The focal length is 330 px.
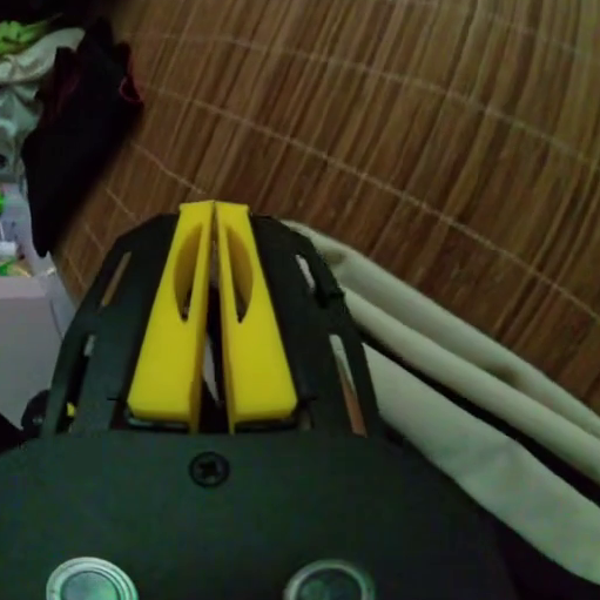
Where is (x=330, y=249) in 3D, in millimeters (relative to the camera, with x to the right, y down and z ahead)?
(17, -26, 173)

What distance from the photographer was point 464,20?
0.416 ft

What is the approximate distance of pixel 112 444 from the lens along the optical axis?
49mm

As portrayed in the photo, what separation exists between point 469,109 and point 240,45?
0.177m

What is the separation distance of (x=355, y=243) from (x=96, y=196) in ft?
1.044

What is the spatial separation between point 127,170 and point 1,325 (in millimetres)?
2012

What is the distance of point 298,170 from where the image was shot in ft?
0.635

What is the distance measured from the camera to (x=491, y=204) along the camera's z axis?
14.5cm

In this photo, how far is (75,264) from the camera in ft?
1.190

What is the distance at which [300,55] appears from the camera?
0.584ft

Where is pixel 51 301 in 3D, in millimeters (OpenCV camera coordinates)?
(-1676, 92, 1814)

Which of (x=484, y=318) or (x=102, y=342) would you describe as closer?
(x=102, y=342)

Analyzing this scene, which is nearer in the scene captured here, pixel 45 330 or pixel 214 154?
pixel 214 154

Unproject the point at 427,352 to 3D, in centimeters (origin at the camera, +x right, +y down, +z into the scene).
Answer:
(5.6, 2.4, 14.2)

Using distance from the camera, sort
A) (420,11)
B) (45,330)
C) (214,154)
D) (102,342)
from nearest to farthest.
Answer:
1. (102,342)
2. (420,11)
3. (214,154)
4. (45,330)

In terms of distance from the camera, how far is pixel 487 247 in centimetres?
15.0

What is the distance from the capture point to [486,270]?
0.497ft

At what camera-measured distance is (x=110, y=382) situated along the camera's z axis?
6.1 cm

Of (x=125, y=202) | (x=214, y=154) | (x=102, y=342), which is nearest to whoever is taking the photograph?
(x=102, y=342)

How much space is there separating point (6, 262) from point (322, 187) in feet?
9.839

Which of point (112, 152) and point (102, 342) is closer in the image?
point (102, 342)

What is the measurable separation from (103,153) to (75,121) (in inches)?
3.51

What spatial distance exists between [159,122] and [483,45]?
272 millimetres
